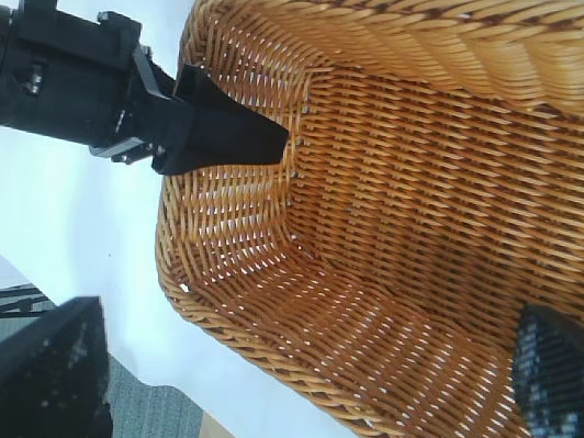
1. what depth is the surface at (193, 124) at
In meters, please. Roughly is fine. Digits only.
0.26
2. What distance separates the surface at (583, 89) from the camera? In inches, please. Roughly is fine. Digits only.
9
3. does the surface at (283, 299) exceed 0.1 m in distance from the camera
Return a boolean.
true
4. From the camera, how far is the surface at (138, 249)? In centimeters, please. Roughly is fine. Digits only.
49
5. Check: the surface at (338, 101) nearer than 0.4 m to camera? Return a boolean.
true
